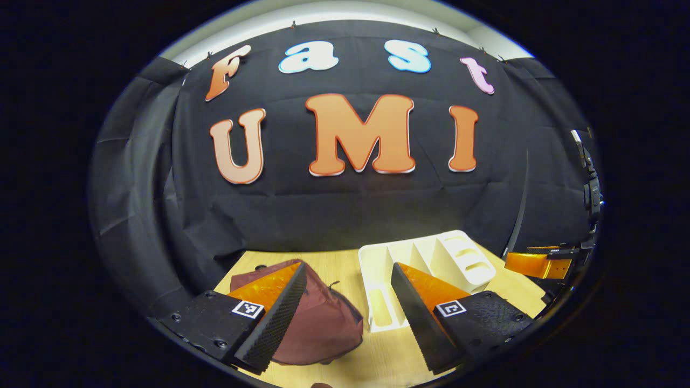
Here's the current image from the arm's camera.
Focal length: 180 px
<question>From the camera's point of view, which is nearer: point x=223, y=235 or point x=356, y=164?</question>
<answer>Going with point x=356, y=164.</answer>
<question>Give me the range from the camera to point x=393, y=122. (Unit: centimetres) A rough figure will do.</question>
<answer>Around 53 cm.</answer>
<question>Is the camera closer to point x=443, y=193 than to point x=340, y=146?</question>
<answer>no</answer>
<question>Say the depth of point x=268, y=309. (Unit: centimetres) A rough figure will do.</question>
<answer>The depth is 8 cm.</answer>
<question>Need depth of point x=240, y=174 from the camera. (Unit: centimetres) A rough figure will do.</question>
<answer>About 59 cm.</answer>
<question>Taking depth into account, what's the distance between point x=223, y=235 and point x=393, y=122 (centimetres)? A rough figure will do.</question>
<answer>That's roughly 95 cm.</answer>
<question>Based on this photo, what's the distance between point x=268, y=309 and point x=356, y=164 (centimetres)? A rough figure will do.</question>
<answer>Around 55 cm, point to point.</answer>
